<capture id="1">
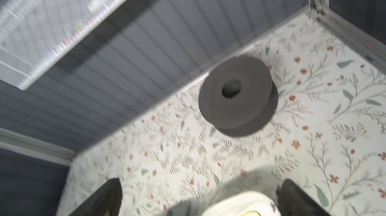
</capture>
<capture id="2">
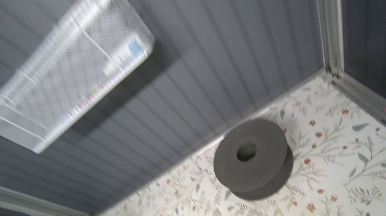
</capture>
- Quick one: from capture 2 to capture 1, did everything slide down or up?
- up
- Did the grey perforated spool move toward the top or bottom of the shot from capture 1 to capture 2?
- bottom
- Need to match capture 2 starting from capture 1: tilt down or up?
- up
